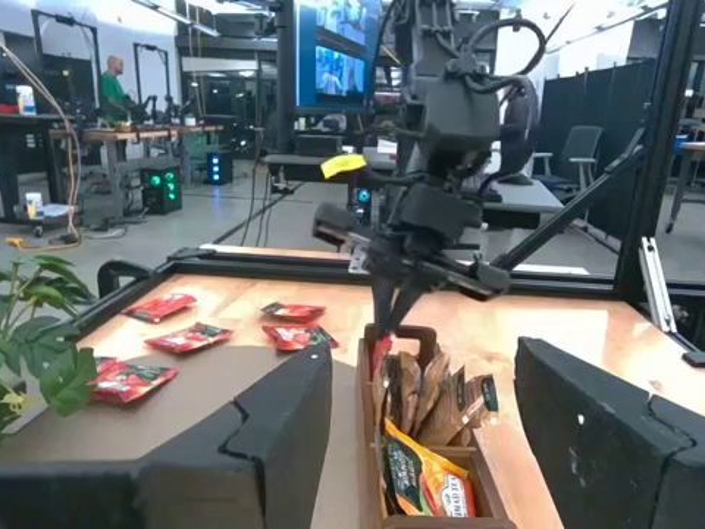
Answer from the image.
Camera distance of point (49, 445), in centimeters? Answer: 38.1 centimeters.
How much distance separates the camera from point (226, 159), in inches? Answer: 192.6 inches.
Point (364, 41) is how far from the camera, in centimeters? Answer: 140.3 centimeters.
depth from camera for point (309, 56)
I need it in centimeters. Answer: 122.5 centimeters.
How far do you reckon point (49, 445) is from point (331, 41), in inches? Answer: 46.3 inches.
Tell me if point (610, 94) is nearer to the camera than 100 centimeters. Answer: No.
